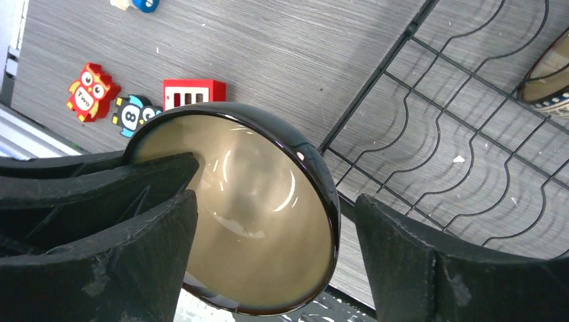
(1) Tell me the sideways offset of the glossy tan hollow located at (262, 257) relative to the end effector.
Solution: 9 mm to the left or so.
(2) How far from the camera would you say the glossy tan hollow located at (262, 257) is?
Solution: Close to 181 mm.
